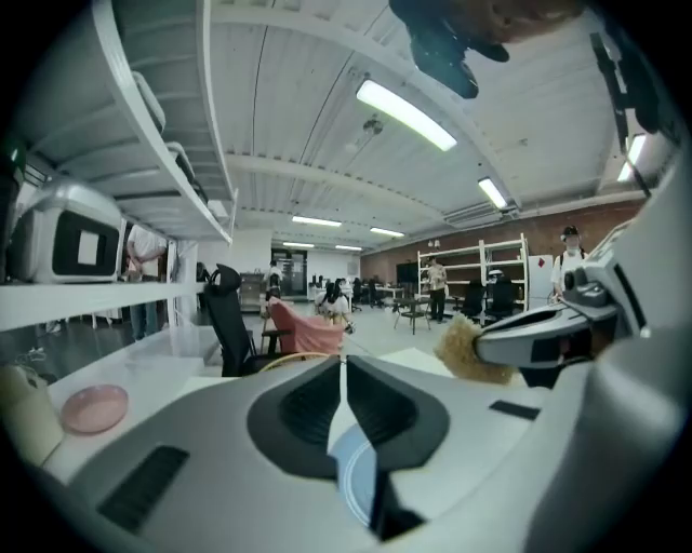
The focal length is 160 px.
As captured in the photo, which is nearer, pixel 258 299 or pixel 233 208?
pixel 233 208

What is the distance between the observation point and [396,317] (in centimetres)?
444.8

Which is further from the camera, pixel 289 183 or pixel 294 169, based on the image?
pixel 289 183

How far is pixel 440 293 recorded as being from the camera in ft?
11.893

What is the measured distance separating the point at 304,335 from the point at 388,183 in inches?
117.31

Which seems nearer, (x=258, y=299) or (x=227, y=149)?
(x=227, y=149)

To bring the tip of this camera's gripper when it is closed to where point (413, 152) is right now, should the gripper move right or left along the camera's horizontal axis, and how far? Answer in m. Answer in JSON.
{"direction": "right", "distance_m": 1.012}

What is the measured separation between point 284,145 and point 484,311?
4.711 metres

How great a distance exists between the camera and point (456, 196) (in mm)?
2988

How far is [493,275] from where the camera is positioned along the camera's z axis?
301.8 centimetres

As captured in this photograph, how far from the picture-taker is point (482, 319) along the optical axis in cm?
306.3

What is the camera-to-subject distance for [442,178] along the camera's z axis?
2475 millimetres

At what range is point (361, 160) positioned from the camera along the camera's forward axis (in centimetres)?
222.2

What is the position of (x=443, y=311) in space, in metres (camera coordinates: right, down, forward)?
(2.558, 0.892, 3.770)

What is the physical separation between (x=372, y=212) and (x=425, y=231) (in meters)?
2.113

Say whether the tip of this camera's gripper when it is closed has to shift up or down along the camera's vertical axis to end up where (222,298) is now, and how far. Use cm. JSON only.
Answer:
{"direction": "down", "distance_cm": 7.4}

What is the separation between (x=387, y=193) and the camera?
3.057 m

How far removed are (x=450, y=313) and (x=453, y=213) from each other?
8.888 feet

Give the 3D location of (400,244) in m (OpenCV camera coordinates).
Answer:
(1.934, -1.115, 5.373)

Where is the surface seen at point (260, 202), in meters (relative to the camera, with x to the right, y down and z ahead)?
(-1.948, -1.733, 3.351)

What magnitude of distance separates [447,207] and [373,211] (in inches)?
76.16

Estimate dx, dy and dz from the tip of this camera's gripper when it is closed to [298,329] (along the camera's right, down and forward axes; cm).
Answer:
(-40.4, 41.3, 125.7)

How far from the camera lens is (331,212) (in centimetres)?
412.9

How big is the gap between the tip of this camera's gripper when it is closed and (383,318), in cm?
453.8

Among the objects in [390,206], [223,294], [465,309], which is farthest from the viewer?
[390,206]

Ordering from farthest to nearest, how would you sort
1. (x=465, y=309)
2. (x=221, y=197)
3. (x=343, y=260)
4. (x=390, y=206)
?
(x=343, y=260)
(x=390, y=206)
(x=465, y=309)
(x=221, y=197)

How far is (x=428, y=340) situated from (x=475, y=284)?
193.5 cm
